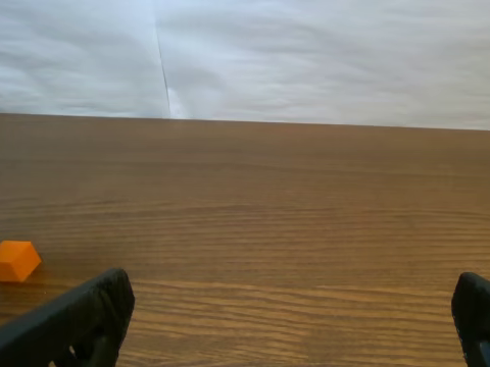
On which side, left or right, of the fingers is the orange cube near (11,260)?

left

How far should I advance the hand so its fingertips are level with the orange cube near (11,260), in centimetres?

around 15.1 centimetres

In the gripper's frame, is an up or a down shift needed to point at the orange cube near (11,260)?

down

